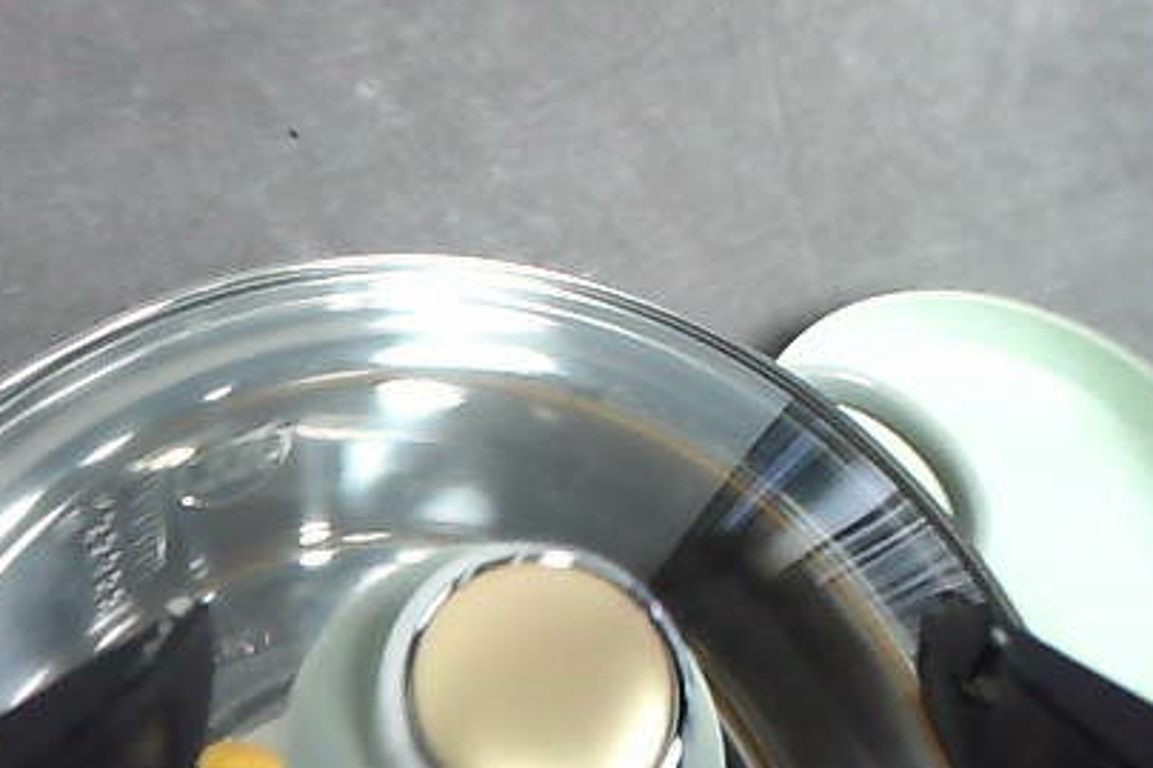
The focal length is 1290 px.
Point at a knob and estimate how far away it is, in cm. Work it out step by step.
Location: (535, 763)
Edge pixels: (434, 765), (659, 637)
Span in pixels = sqrt((659 - 434)^2 + (765 - 637)^2) = 259 px
Actual span ≈ 3.8 cm
Depth = focal length * actual span / span in pixels = 1290 * 3.8 / 259 = 18.9 cm
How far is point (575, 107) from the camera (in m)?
0.539
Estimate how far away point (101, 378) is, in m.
0.260
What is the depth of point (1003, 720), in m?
0.111
